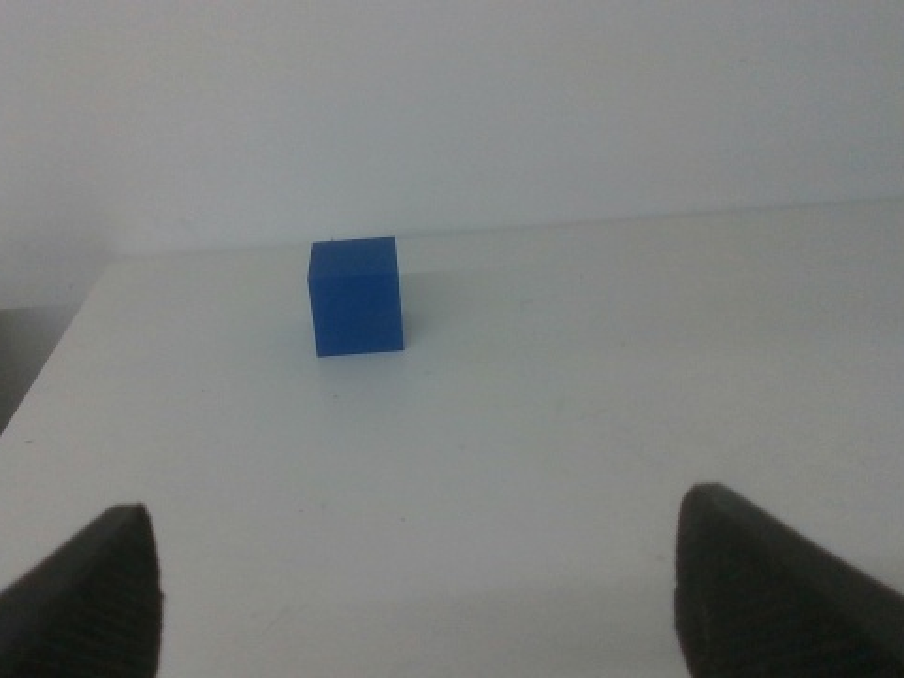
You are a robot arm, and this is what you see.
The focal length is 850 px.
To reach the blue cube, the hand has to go left.
